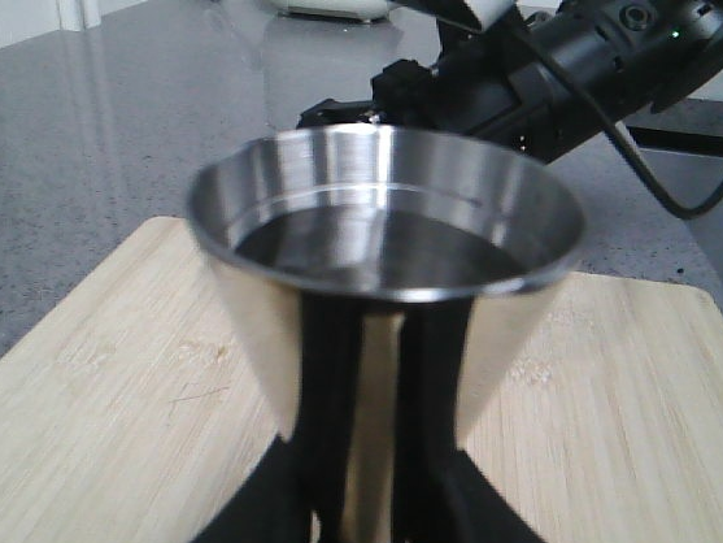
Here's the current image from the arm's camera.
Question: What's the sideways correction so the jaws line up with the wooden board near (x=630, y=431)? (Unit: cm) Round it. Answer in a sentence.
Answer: Laterally, the wooden board near (x=630, y=431) lies away from the gripper tips by 9 centimeters right.

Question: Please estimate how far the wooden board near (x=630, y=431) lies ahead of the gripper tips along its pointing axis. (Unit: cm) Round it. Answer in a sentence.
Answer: The along-axis distance from the fingertips to the wooden board near (x=630, y=431) works out to 9 centimeters.

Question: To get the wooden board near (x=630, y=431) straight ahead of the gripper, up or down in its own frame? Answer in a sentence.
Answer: In gripper coordinates, the vertical direction toward the wooden board near (x=630, y=431) is down.

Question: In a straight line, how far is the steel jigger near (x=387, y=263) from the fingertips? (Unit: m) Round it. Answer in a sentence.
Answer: The steel jigger near (x=387, y=263) sits 0.04 meters from the gripper's fingertips.

